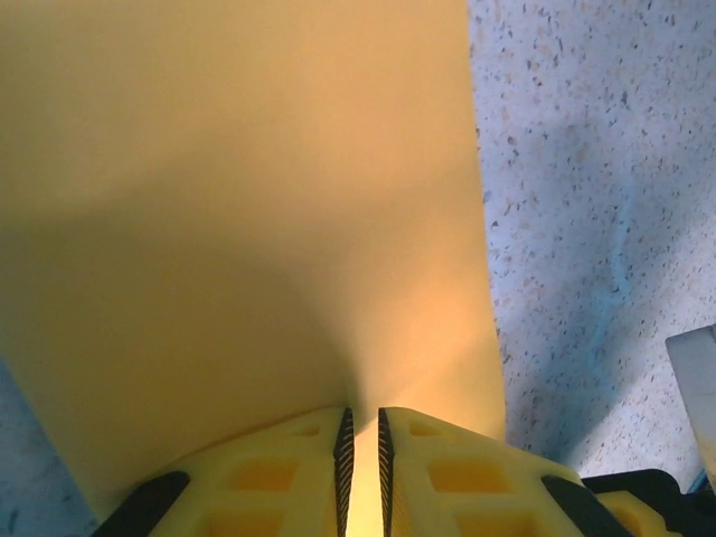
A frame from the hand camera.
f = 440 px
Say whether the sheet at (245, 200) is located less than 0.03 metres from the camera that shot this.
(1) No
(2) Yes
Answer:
(1)
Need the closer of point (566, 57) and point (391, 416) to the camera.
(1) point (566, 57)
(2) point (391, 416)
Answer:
(2)
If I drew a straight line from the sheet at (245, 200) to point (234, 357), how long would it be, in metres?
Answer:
0.028 metres
